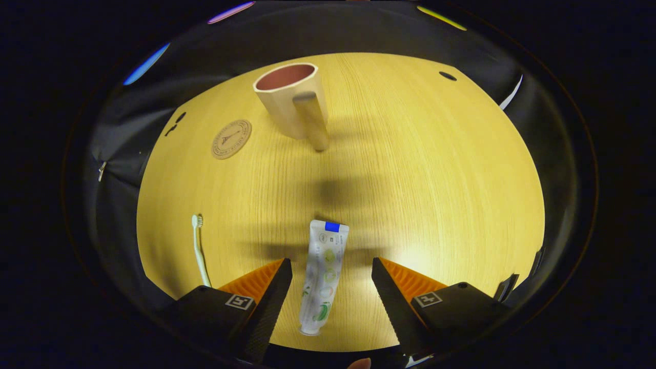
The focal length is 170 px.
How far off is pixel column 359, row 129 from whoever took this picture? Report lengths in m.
roughly 0.208 meters

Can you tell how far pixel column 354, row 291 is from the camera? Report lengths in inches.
roughly 5.6 inches

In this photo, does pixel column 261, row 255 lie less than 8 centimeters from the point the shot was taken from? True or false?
false

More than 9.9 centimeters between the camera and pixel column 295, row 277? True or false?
true

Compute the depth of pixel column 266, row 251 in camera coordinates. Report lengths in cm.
roughly 16.9 centimeters

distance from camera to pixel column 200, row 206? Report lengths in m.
roughly 0.204 meters

